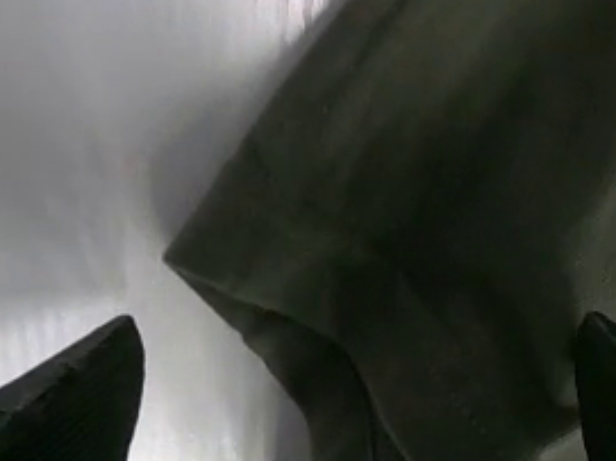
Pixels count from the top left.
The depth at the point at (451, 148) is 6.6 inches.
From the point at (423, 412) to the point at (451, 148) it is 1.9 inches.
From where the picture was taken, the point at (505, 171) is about 6.5 inches away.
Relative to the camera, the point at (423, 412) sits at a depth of 6.5 inches.
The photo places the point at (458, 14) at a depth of 6.3 inches.
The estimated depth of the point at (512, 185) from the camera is 6.5 inches.
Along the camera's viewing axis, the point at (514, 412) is 6.3 inches out.
